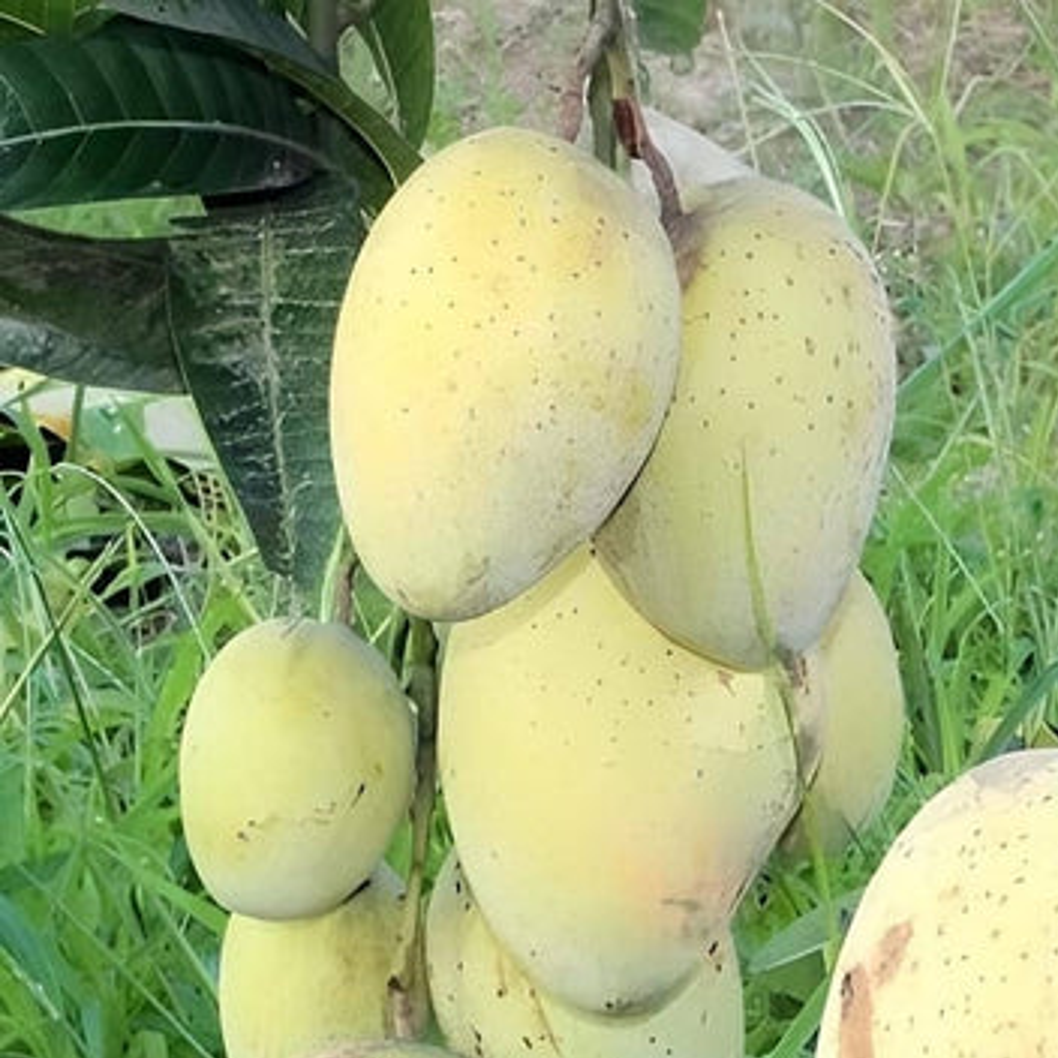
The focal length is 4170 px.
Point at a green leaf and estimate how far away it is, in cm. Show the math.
Position in the image: (269, 359)
Edges: (259, 205), (305, 593)
Span in the image = sqrt((305 - 259)^2 + (593 - 205)^2) = 391 px
True span ≈ 9.4 cm
Distance from the camera = focal length * true span / span in the image = 4170 * 9.4 / 391 = 100.3 cm
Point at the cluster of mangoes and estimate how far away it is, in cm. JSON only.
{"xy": [566, 743], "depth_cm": 90.5}
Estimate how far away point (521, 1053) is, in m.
1.007
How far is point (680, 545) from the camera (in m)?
0.855
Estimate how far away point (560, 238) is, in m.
0.808
